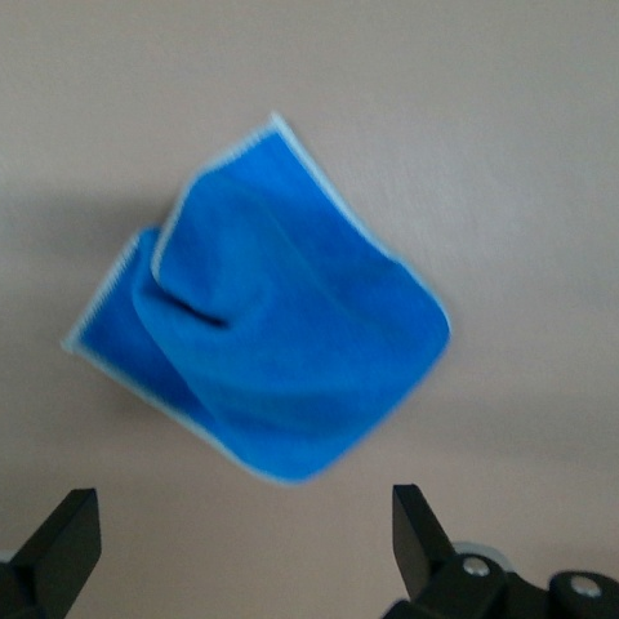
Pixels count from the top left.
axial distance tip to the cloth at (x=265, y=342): 8.4 centimeters
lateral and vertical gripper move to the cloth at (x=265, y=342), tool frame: Right: 0.4 centimeters; up: 3.5 centimeters
